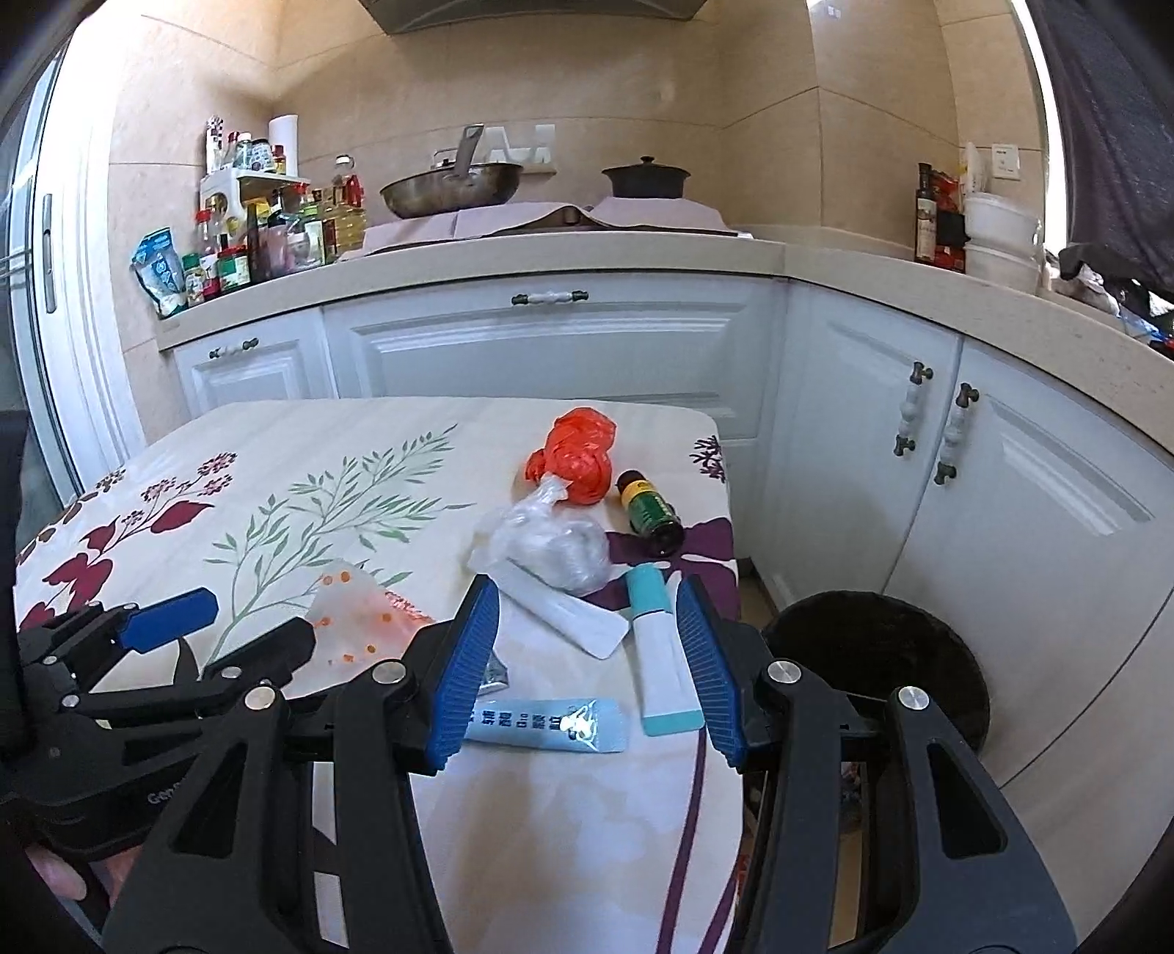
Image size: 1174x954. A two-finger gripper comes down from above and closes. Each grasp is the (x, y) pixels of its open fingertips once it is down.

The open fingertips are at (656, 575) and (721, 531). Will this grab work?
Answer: No

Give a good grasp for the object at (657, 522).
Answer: [[593, 528], [688, 506]]

